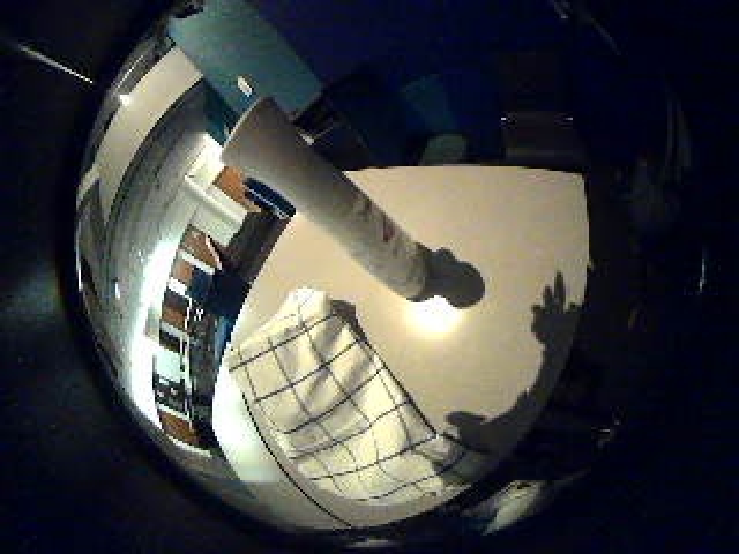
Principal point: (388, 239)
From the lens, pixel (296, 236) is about 54.7 cm away.
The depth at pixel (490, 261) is 20.8 cm.
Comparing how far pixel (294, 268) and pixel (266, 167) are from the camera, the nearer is pixel (266, 167).
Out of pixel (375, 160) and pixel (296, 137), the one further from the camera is pixel (375, 160).
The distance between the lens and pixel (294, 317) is 22.5 cm.
